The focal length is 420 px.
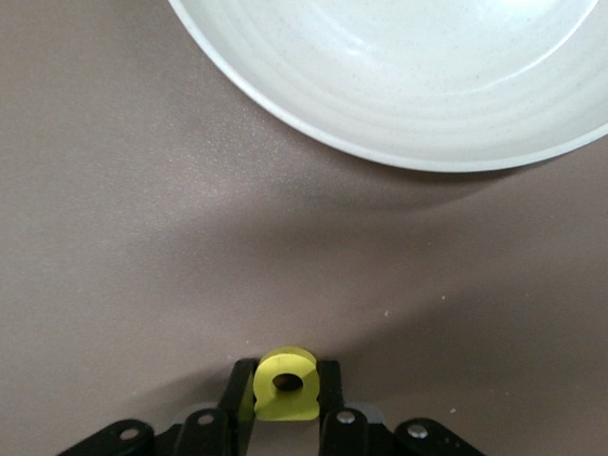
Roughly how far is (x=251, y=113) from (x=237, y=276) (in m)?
0.061

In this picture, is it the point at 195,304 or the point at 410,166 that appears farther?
the point at 195,304

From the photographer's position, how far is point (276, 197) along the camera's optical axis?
0.156 meters

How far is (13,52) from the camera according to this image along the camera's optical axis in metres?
0.151

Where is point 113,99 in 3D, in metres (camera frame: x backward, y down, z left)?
(-0.153, -0.047, 0.070)

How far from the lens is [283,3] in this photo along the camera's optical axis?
14.6 cm

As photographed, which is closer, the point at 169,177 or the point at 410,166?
the point at 410,166

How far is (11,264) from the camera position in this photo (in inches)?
6.15

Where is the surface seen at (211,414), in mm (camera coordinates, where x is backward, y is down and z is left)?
(-119, 53, 26)

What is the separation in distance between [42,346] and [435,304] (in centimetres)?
14.9

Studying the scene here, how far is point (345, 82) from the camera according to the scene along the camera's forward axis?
14.8 cm

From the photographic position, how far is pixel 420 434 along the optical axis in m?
0.106

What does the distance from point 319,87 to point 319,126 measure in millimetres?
19

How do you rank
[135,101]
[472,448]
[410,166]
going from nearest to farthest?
[472,448]
[410,166]
[135,101]

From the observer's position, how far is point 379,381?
161 mm

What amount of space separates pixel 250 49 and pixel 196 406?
13.0 cm

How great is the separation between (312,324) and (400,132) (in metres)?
0.077

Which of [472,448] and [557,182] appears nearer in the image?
[472,448]

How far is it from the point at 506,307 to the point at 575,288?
2.8 cm

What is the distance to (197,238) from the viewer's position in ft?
0.515

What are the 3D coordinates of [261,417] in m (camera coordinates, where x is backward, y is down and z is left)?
(-0.153, 0.069, 0.016)

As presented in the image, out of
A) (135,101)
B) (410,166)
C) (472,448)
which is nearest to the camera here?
(472,448)

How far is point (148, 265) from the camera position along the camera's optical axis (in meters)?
0.157
